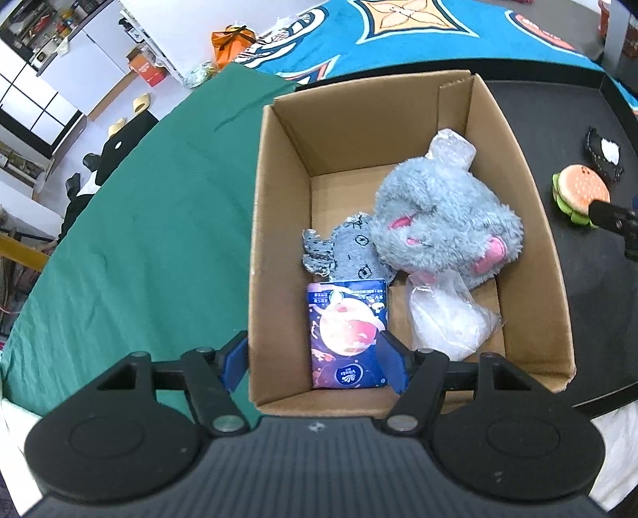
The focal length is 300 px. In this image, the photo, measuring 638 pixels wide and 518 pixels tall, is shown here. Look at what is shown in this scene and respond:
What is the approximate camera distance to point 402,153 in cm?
21.6

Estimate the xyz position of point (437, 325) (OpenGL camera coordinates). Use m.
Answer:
(0.065, -0.032, -0.147)

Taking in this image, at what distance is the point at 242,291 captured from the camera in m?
0.253

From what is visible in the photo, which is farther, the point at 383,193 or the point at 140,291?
the point at 140,291

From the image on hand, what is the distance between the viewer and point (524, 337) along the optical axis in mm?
129

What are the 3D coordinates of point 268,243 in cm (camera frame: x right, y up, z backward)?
(-2.4, 1.1, -15.0)

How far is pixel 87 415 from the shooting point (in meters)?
0.049

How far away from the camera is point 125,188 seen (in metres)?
0.380

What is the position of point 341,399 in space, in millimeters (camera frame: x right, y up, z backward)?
(13, -67, -138)

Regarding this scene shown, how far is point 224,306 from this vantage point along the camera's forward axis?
25.5cm

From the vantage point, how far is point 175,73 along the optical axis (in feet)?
3.885

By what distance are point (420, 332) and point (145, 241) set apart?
0.326 meters

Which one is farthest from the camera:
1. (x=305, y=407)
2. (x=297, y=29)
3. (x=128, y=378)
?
(x=297, y=29)

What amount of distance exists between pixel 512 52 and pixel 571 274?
29.3 cm

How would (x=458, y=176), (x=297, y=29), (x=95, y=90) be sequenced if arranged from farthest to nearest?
1. (x=95, y=90)
2. (x=297, y=29)
3. (x=458, y=176)

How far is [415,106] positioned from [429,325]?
14.1cm

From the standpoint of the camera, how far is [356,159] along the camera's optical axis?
22.5 centimetres

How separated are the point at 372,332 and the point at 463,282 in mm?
61

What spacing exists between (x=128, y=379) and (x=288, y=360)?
0.301ft

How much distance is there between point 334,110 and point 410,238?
102mm

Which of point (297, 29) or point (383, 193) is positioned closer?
point (383, 193)

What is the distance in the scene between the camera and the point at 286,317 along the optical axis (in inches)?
6.24

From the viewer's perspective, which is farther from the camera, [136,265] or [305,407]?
[136,265]
